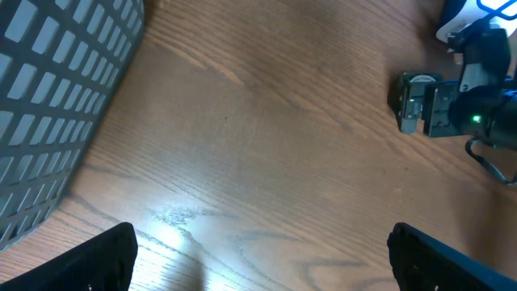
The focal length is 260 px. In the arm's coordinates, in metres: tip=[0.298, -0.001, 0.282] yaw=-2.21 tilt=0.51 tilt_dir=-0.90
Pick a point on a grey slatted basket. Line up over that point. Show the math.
Grey slatted basket: pixel (70, 40)
Spot straight below the gripper: (230, 175)
Error right in the image: about -0.139 m
Error up in the image: about 0.123 m
Image right, in the arm's axes = (cos(yaw), sin(yaw)) = (cos(-2.21), sin(-2.21)) = (-0.597, -0.803)
Image up, in the arm's axes = (-sin(yaw), cos(yaw)) = (0.803, -0.597)
Move = error right * image right + error up * image up = -0.139 * (-0.597, -0.803) + 0.123 * (0.803, -0.597) = (0.182, 0.038) m
Target = tip + move = (0.298, -0.001) + (0.182, 0.038) = (0.480, 0.037) m
Length of the move = sqrt(0.182^2 + 0.038^2) = 0.186 m
Already lined up (within 0.02 m)? 0.186 >= 0.02, so no
